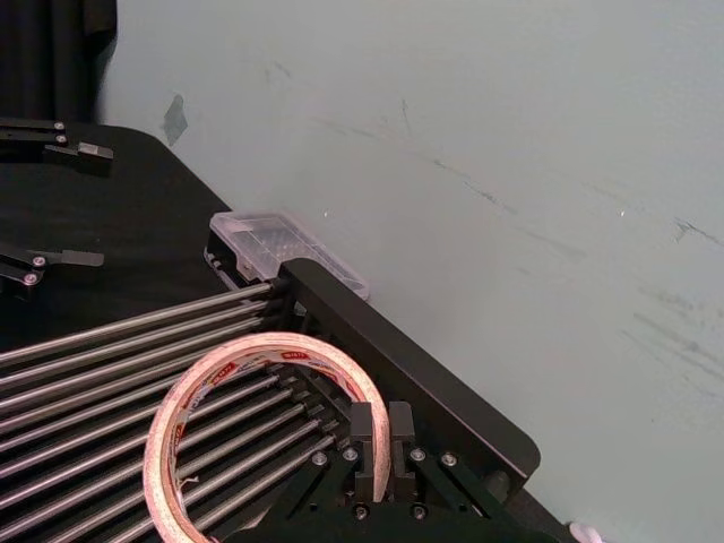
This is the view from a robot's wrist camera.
Estimate the camera's range to the spot at <527, 472>. Reply in plain English.
Answer:
Close to 0.236 m.
Judging from the image, how far is the spot at <248, 63> from the spot at <137, 140>? Reply in plain English.
Answer:
~0.277 m
Please estimate how far the spot at <94, 471> lies from the spot at <527, 472>. Reply in plain English.
Answer:
~0.236 m
How far is the spot at <94, 471> from where the picture was taken? Reply in plain English.
Answer:
0.242 m from the camera.
Is the distance from the camera to the spot at <248, 63> smaller than the distance from the camera to the spot at <174, 172>? True or false?
Answer:
True
What is the depth value of the spot at <117, 266>? Reply in plain English.
Answer:
It's roughly 0.415 m from the lens.
how far away is the spot at <524, 519> from the camera in this shot
Reply in plain English.
Answer:
0.319 m from the camera.
